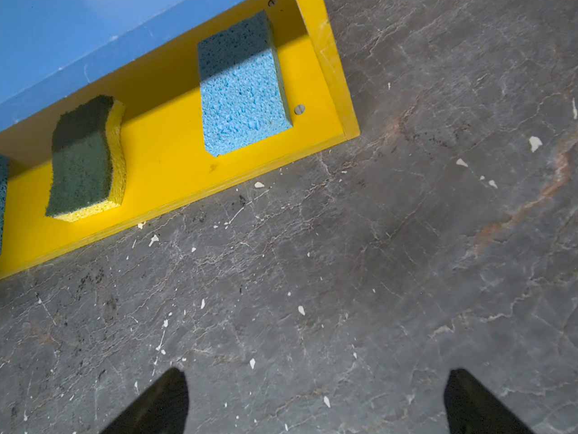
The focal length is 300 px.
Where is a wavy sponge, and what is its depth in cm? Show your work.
Location: (87, 191)
Opposite edges: (83, 217), (94, 98)
Size in the image = sqrt((94 - 83)^2 + (217 - 98)^2) = 120 px
Real size ≈ 11.4 cm
Depth = focal length * real size / size in the image = 300 * 11.4 / 120 = 28.5 cm
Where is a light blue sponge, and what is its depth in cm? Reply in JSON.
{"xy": [243, 98], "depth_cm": 26.4}
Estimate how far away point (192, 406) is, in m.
0.224
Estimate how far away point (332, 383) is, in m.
0.202
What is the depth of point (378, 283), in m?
0.212
